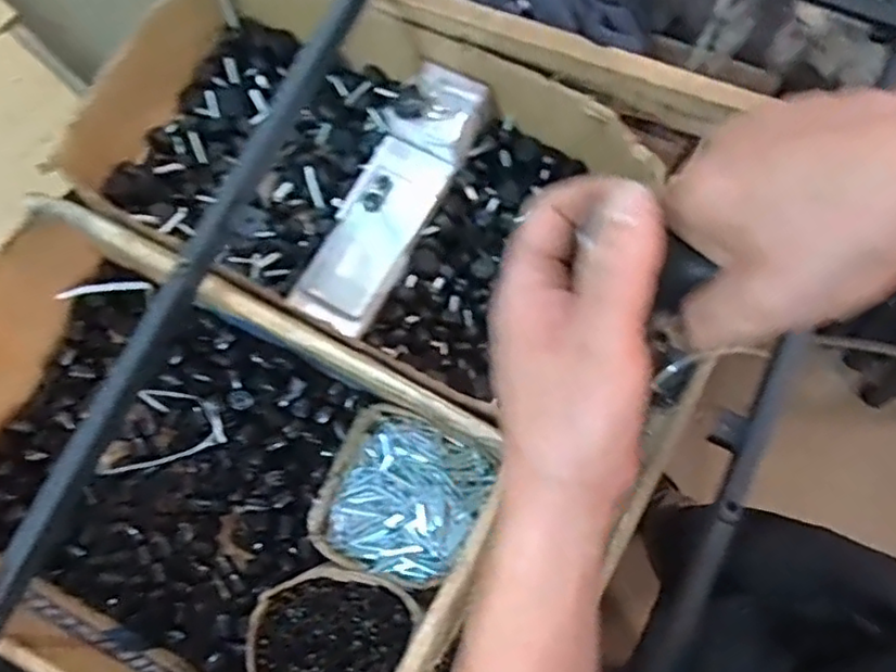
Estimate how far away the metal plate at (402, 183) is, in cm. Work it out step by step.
Edges: (460, 74), (322, 324)
True span ≈ 29.8 cm
Span in pixels = sqrt((460 - 322)^2 + (324 - 74)^2) = 286 px
Focal length ≈ 700 px
Distance = focal length * true span / span in pixels = 700 * 29.8 / 286 = 72.9 cm
